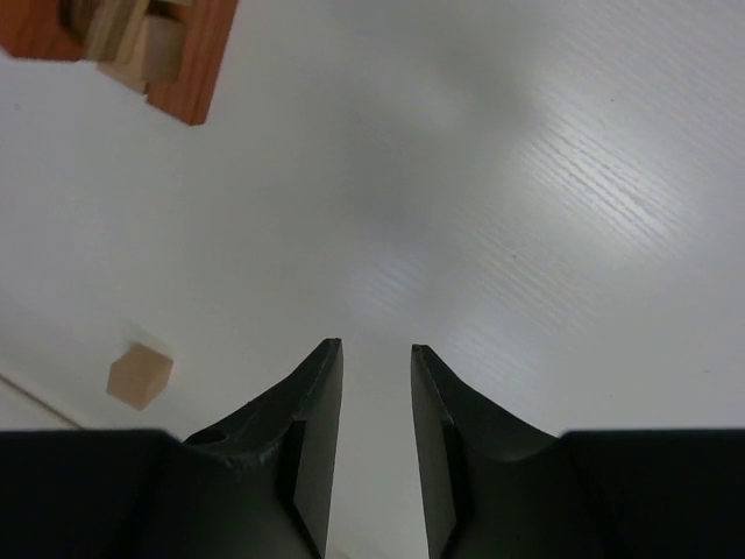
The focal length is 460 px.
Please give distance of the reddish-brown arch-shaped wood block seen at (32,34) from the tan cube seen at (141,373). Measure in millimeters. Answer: ~227 millimetres
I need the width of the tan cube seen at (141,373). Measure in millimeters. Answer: ~40 millimetres
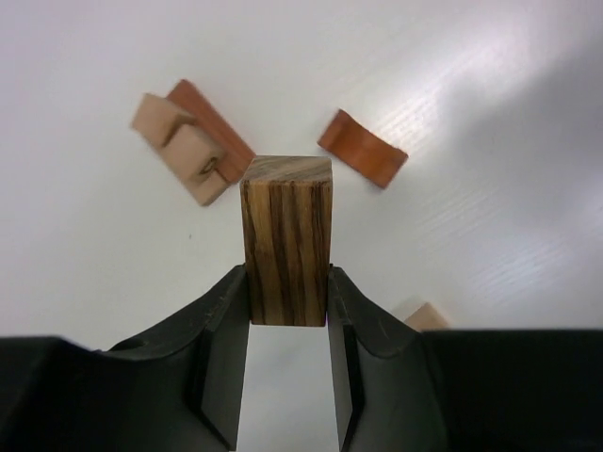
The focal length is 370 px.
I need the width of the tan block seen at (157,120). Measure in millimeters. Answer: ~33 millimetres
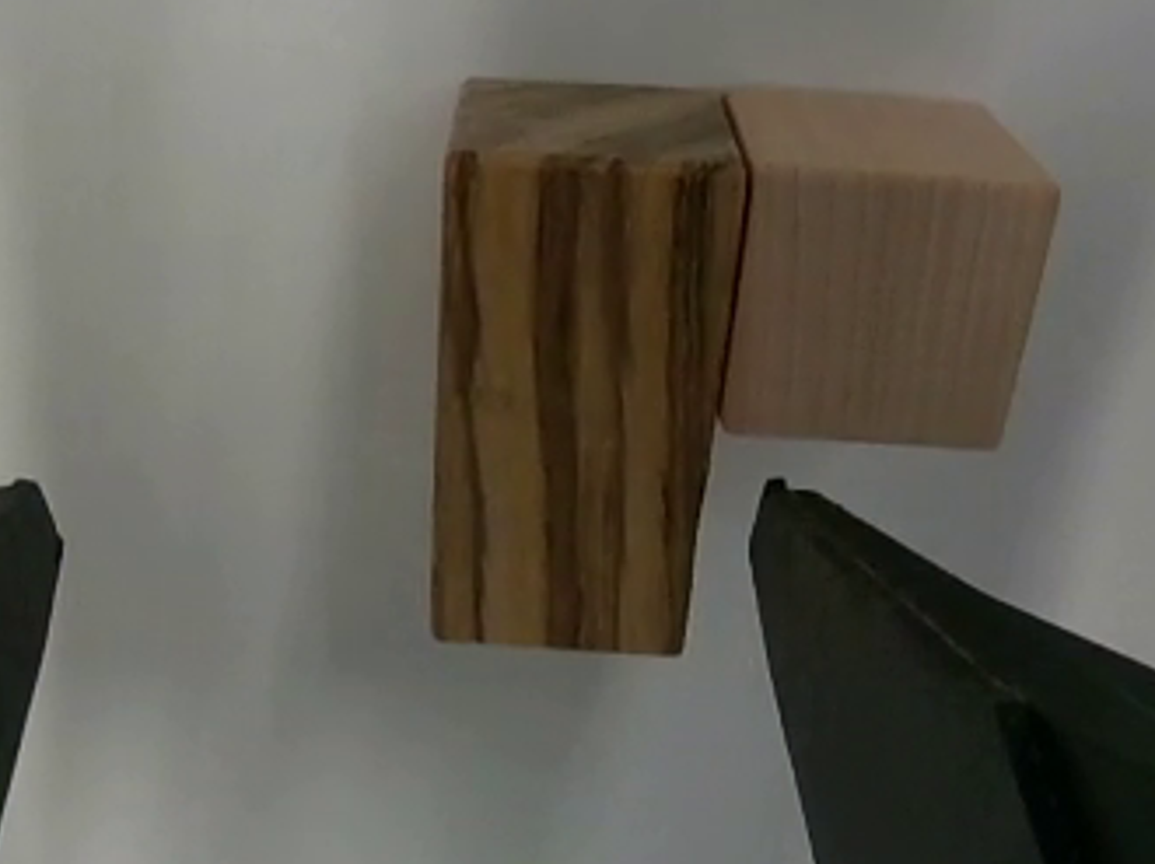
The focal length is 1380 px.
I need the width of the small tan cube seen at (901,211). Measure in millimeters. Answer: ~29 millimetres
